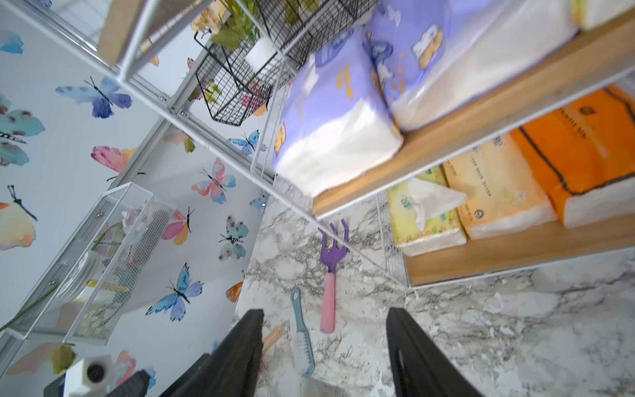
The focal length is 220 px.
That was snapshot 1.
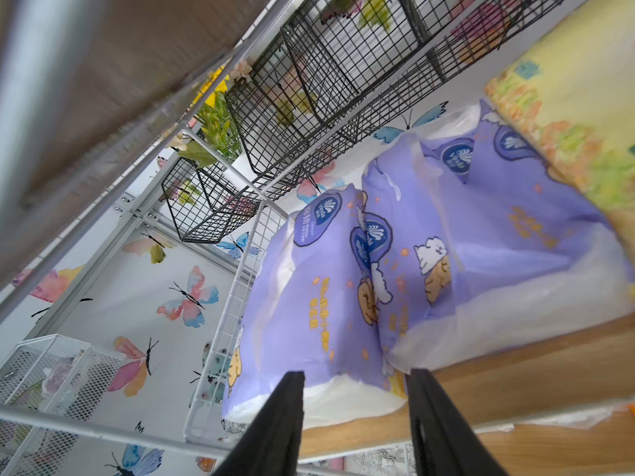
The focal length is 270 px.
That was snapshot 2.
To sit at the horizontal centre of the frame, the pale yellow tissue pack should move left.
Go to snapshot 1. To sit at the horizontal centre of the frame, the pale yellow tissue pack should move left.
